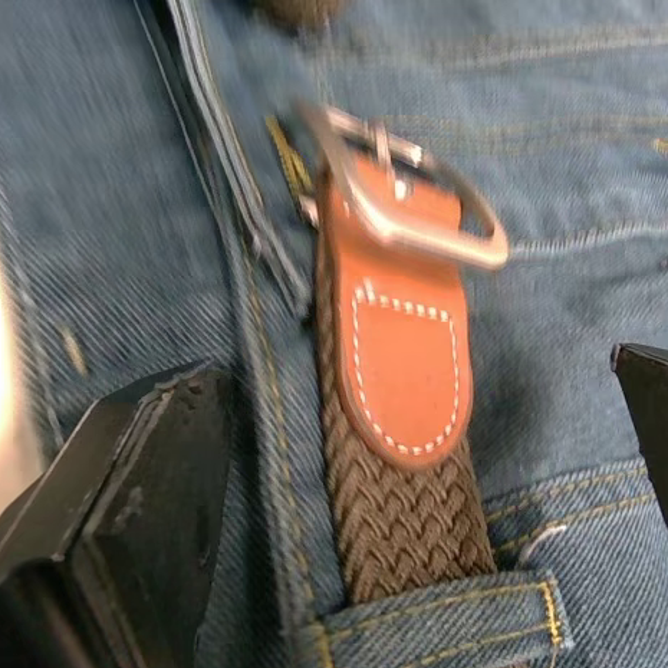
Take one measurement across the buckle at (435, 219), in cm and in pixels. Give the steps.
Real size: about 4.5 cm
Opposite edges: (318, 142), (503, 263)
Size in the image = sqrt((503 - 318)^2 + (263 - 142)^2) = 221 px
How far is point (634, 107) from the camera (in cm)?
18.7
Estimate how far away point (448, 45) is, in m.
0.167
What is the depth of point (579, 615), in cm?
10.1
